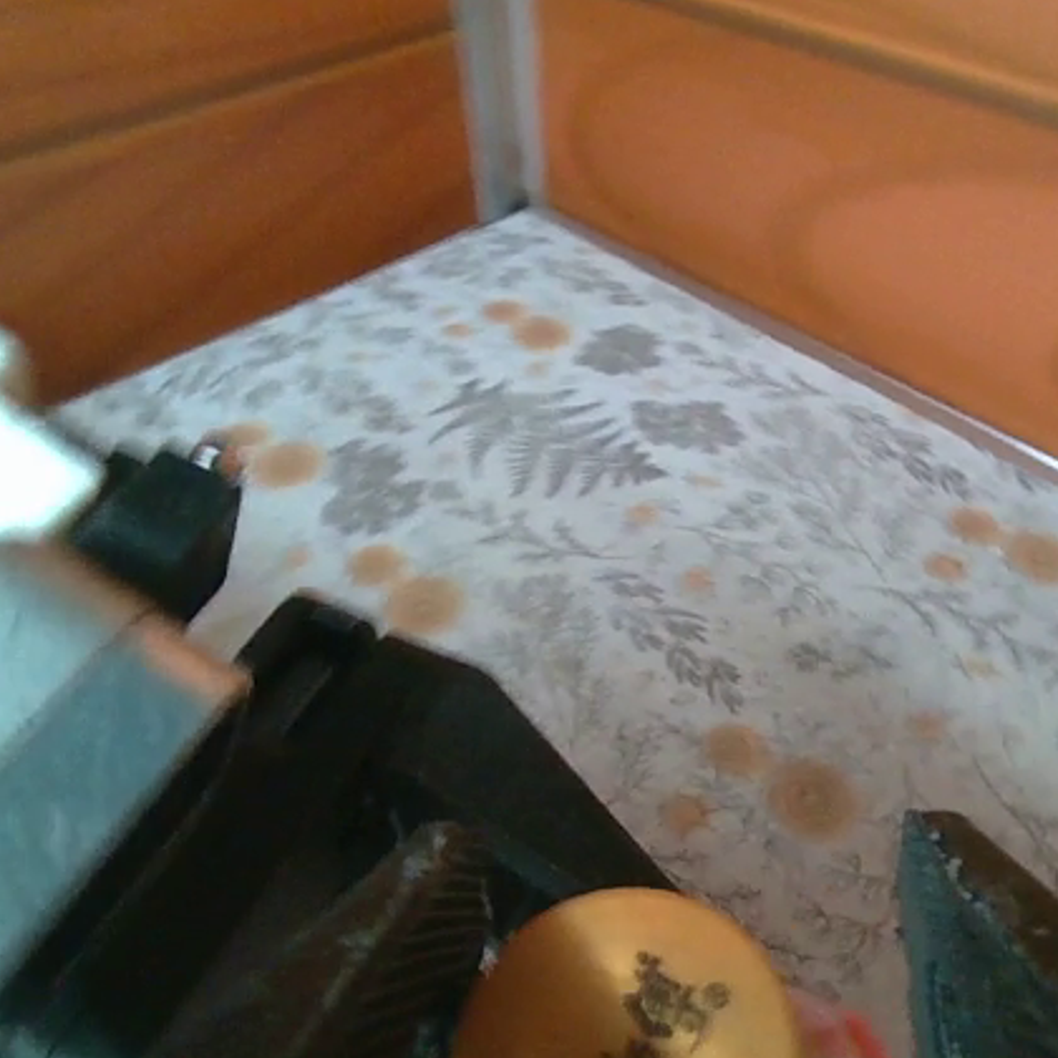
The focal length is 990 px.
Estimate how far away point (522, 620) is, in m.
0.49
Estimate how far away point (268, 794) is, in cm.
12.6
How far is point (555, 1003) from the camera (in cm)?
7.8
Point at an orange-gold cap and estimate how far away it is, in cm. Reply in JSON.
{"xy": [620, 1026], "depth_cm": 7.6}
